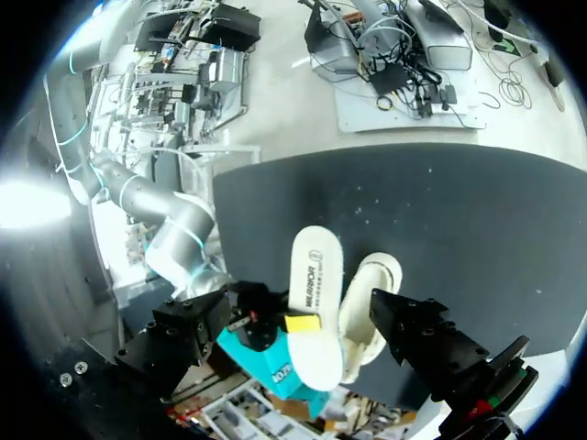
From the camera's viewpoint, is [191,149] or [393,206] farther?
[191,149]

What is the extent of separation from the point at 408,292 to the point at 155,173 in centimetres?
237.0

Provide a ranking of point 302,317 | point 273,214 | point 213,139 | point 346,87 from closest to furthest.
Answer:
point 302,317 < point 273,214 < point 346,87 < point 213,139

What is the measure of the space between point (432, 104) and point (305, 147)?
0.845m

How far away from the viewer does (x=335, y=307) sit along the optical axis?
0.194m

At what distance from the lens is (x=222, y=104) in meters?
1.610

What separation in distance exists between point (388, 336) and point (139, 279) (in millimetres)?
6546

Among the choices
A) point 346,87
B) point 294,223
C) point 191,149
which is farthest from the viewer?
point 191,149

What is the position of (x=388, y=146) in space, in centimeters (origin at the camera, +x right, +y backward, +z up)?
(13.5, -26.3, 12.7)

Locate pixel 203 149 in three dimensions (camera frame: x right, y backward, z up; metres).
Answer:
(-0.681, -1.132, 0.532)

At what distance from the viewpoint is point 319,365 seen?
0.695 feet

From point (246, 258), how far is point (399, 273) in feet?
1.532

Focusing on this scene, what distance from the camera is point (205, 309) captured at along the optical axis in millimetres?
77

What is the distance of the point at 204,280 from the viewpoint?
0.321 meters

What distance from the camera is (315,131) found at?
1.143 meters

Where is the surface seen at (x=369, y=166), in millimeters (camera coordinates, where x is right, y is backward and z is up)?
(109, -292, 99)

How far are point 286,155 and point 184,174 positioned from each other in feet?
2.380

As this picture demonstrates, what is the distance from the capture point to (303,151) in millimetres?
1241

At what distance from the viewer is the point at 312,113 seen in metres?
1.118

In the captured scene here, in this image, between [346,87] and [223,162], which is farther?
[223,162]

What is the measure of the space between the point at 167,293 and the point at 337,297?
179.3 cm

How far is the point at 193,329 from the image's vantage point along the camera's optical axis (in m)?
0.066

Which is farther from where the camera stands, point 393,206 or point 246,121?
point 246,121
